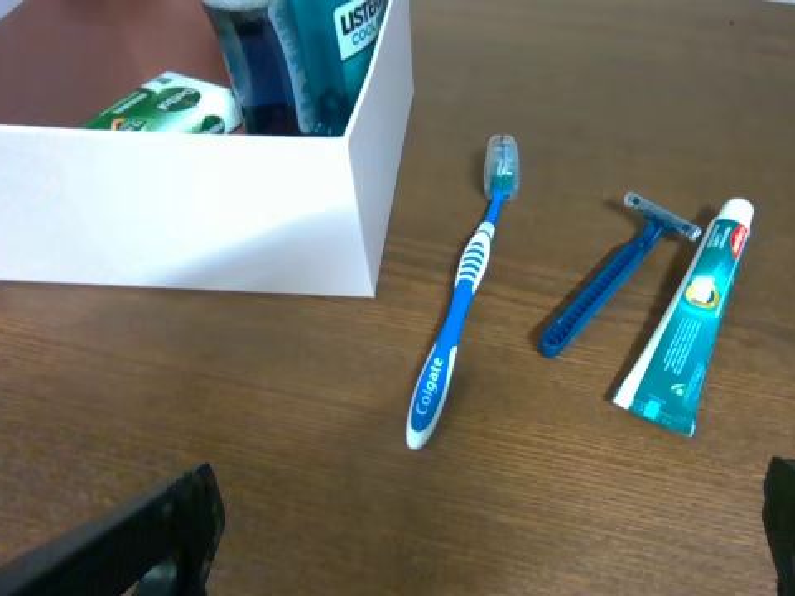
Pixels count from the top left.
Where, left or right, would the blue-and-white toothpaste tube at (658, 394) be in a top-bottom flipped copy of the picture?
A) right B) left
A

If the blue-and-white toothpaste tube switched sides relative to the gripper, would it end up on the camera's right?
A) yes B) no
B

